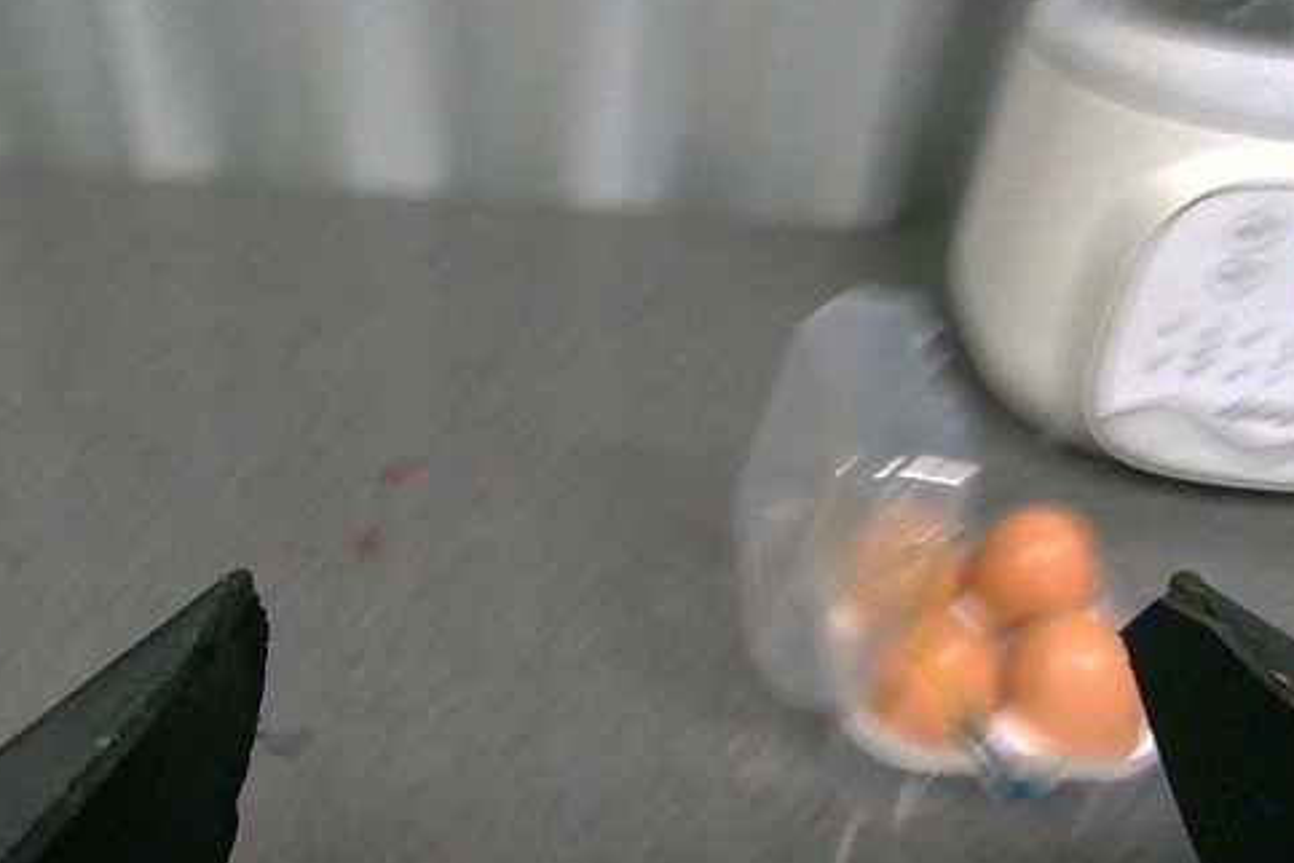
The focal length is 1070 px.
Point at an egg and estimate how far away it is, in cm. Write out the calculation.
Location: (1038, 558)
Opposite edges: (969, 577), (1094, 549)
Apparent size = √((1094 - 969)² + (577 - 549)²) = 128 px
Actual size ≈ 4.2 cm
Depth = focal length × actual size / apparent size = 1070 × 4.2 / 128 = 35.1 cm
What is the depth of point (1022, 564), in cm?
34.5
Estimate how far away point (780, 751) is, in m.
0.344
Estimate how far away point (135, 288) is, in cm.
57.4
